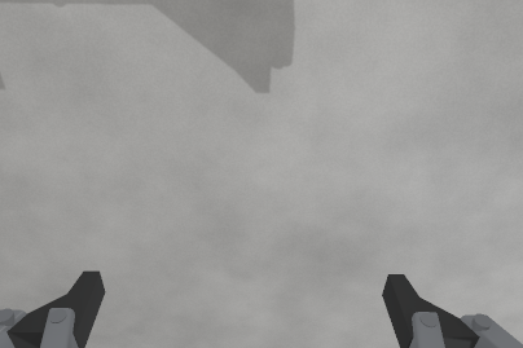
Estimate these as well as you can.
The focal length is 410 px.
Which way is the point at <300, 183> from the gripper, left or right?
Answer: Right.
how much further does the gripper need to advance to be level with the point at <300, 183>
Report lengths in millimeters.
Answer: About 65 millimetres.
